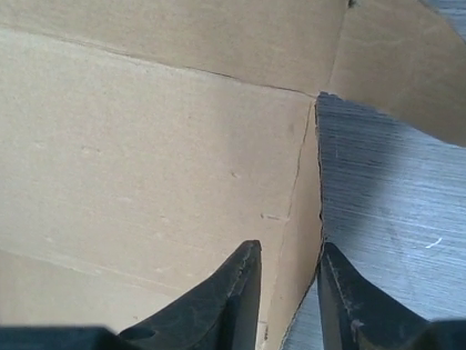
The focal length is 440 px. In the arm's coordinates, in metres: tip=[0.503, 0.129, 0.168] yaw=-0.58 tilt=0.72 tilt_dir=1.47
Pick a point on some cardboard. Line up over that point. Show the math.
Cardboard: pixel (138, 69)
Spot straight below the gripper: (376, 167)
Gap right in the image ≈ -0.101 m
Gap up in the image ≈ 0.061 m
Image right, in the arm's axes = (cos(yaw), sin(yaw)) = (cos(-0.58), sin(-0.58)) = (0.836, -0.548)
Image up, in the arm's axes = (-sin(yaw), cos(yaw)) = (0.548, 0.836)
Move = gap right × image right + gap up × image up = -0.101 × (0.836, -0.548) + 0.061 × (0.548, 0.836) = (-0.051, 0.106) m
Goal = tip + move = (0.503, 0.129) + (-0.051, 0.106) = (0.452, 0.235) m
Distance to move = √((-0.051)² + 0.106²) = 0.118 m
Already lined up (within 0.02 m)? 0.118 ≥ 0.02, so no
